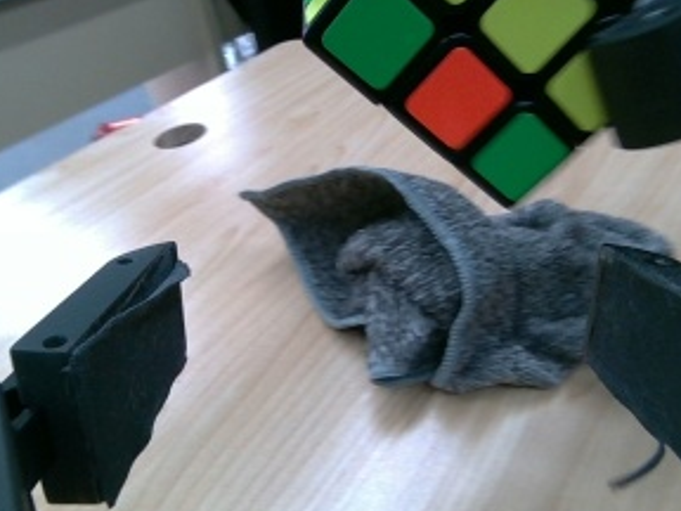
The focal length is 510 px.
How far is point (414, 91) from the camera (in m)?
0.10
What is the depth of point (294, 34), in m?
1.42
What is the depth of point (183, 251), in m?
0.33
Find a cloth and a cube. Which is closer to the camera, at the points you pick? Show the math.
Cloth: pixel (459, 289), depth ≈ 20.5 cm
Cube: pixel (459, 91), depth ≈ 9.7 cm
Compare the depths: 9.7 < 20.5
Closer: cube
